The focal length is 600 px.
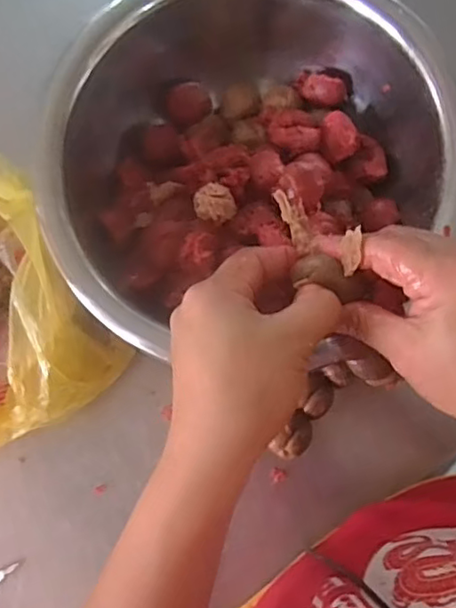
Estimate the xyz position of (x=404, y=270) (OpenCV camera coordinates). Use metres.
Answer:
(0.082, -0.015, 0.277)

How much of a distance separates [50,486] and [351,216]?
0.318 metres

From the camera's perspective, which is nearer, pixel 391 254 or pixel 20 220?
pixel 391 254

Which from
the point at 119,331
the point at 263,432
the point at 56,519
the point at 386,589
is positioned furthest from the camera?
the point at 56,519

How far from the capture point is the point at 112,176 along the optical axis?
48.8cm

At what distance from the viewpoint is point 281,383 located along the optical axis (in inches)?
10.47

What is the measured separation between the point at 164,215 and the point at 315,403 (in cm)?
18.3

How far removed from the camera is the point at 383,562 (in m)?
0.318

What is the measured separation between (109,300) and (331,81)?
0.817ft

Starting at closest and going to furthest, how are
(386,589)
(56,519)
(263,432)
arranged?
(263,432), (386,589), (56,519)

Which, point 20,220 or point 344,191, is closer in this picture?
point 20,220

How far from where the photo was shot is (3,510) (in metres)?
0.467

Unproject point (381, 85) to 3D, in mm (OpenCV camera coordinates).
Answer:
(116, -164, 453)

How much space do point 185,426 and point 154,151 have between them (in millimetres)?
283

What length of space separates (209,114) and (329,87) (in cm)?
9.8

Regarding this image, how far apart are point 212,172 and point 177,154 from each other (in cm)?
3.8

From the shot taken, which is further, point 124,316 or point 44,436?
point 44,436

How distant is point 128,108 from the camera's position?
0.501 metres

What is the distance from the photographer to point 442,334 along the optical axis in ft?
0.873

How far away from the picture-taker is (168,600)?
0.259 m

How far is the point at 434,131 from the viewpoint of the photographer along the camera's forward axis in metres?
0.416

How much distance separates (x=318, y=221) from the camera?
441mm

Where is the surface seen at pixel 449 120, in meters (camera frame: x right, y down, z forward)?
(0.149, -0.123, 0.402)
